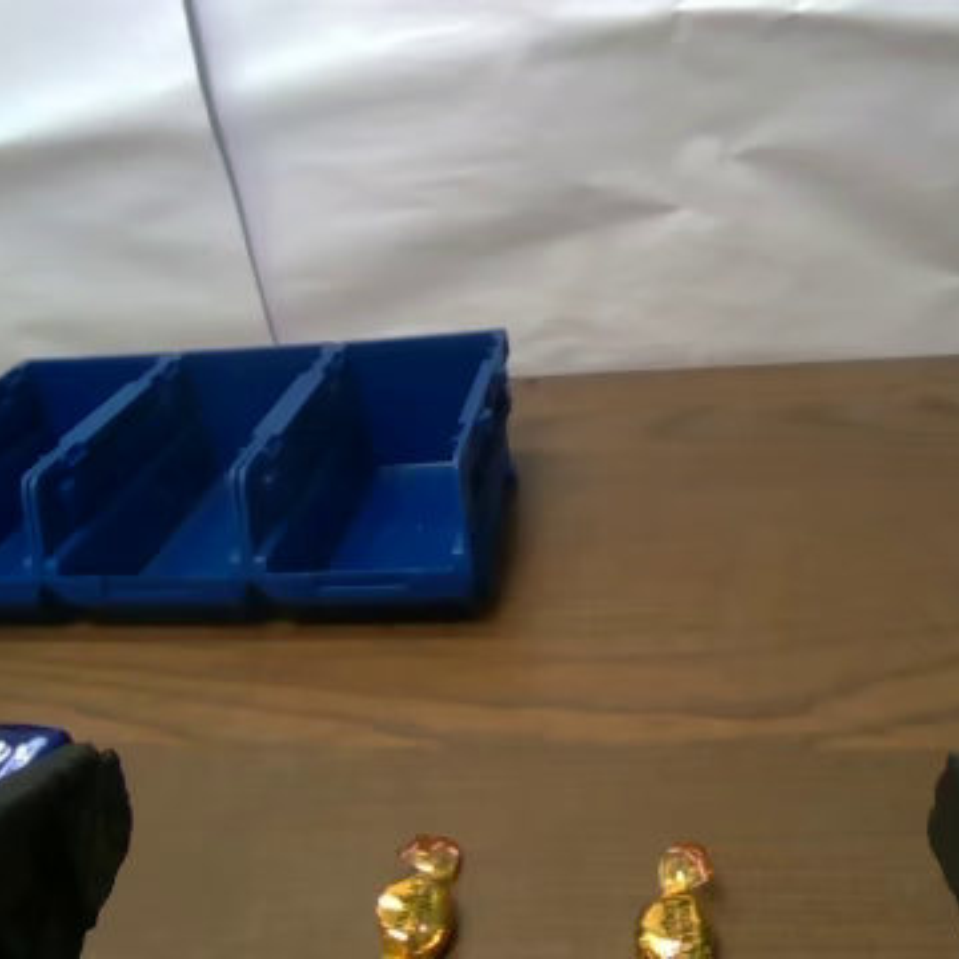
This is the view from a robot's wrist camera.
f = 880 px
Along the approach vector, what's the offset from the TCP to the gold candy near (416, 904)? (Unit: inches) 3.8
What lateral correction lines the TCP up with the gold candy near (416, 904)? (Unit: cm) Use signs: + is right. -3.9
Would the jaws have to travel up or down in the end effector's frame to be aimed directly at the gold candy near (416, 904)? down
